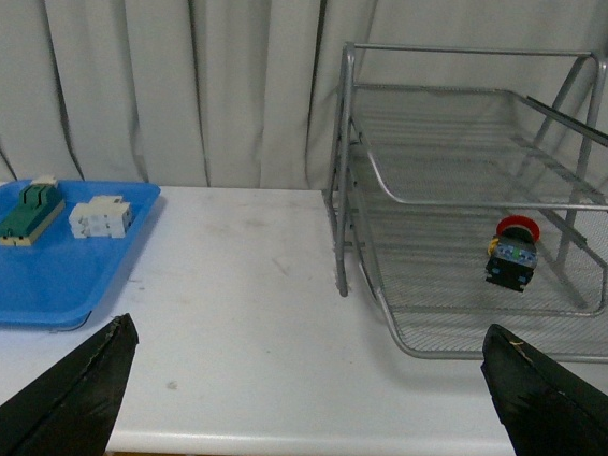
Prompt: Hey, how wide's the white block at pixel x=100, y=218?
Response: 8.6 cm

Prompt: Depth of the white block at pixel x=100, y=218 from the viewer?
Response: 59.7 cm

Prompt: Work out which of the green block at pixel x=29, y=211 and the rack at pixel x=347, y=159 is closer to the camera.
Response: The rack

